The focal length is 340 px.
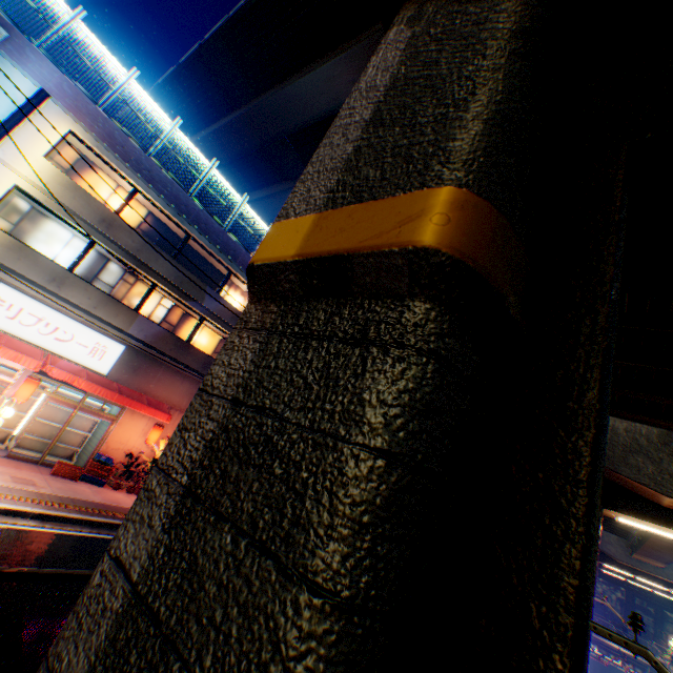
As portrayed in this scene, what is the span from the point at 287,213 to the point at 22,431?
17465 mm

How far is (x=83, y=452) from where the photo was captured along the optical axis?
48.8ft

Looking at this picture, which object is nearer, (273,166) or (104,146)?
(104,146)

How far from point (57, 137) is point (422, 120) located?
16.3 meters

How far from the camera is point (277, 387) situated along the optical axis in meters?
1.48

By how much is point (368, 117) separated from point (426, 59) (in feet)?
1.70

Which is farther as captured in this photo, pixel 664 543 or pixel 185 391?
pixel 664 543

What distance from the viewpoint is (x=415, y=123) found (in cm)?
180

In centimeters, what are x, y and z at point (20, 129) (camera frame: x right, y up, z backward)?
(-1081, 707, -1152)

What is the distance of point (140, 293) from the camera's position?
1582 cm

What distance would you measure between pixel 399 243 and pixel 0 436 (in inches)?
722

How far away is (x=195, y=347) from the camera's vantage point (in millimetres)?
16984

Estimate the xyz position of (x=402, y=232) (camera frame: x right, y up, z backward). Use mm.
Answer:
(270, 426, -1385)

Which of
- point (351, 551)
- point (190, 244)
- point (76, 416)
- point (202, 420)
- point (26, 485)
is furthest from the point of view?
point (190, 244)

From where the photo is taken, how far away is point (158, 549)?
1.36 m

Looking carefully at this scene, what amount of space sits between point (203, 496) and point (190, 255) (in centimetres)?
1833

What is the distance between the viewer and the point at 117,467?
14.5 meters

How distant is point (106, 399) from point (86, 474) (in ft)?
9.79

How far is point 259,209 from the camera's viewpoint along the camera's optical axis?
3453 centimetres

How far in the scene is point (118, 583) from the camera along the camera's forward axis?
54.4 inches

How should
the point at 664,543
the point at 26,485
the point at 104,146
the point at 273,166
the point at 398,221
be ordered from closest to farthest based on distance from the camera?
the point at 398,221 < the point at 26,485 < the point at 104,146 < the point at 664,543 < the point at 273,166

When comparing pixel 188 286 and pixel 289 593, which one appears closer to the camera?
pixel 289 593

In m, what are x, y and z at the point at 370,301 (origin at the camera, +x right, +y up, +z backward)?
(0.15, 0.15, -1.45)
